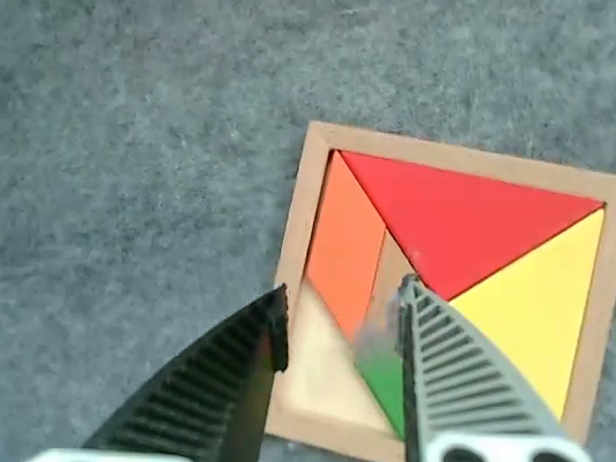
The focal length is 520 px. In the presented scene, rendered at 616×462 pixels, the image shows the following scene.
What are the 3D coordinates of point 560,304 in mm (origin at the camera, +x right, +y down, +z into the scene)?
(88, 26, 180)

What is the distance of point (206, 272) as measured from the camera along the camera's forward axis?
0.208 metres

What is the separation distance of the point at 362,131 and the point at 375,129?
0.010 meters

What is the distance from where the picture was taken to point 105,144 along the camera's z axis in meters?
0.217

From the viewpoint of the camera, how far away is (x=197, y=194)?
21.0 cm

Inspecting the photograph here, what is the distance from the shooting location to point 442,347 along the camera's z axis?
4.00 inches

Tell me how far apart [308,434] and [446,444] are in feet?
0.411

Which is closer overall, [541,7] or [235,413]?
[235,413]

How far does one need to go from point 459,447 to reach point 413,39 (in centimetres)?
16.4

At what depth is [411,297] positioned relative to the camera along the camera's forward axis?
12.0 cm

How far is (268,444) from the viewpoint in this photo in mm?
202

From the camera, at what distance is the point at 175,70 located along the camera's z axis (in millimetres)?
214

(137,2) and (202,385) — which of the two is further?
(137,2)

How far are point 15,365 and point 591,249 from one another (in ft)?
0.749

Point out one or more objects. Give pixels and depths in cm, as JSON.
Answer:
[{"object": "tray", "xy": [466, 157], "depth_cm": 18.8}]

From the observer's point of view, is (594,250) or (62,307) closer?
(594,250)

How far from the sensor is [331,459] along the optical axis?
19.8 centimetres

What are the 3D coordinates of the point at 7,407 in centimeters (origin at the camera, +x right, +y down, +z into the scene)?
(-12.5, 7.3, 21.9)
